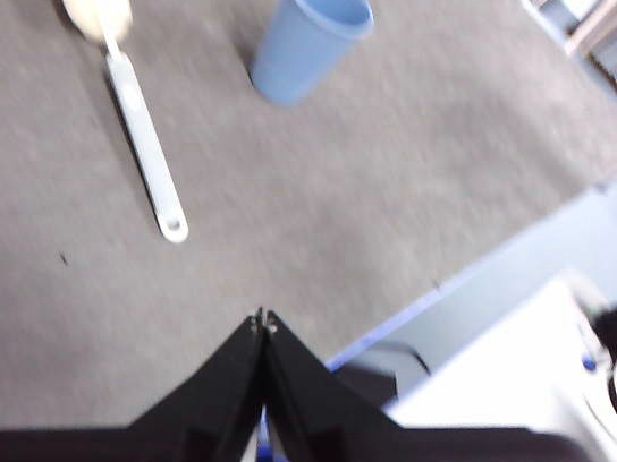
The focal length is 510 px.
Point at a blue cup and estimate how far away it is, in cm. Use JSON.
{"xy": [305, 28], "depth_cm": 42.6}
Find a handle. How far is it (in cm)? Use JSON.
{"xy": [152, 161], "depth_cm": 38.1}
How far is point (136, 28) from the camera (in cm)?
46.8
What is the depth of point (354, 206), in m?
0.469
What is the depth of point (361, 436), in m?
0.056
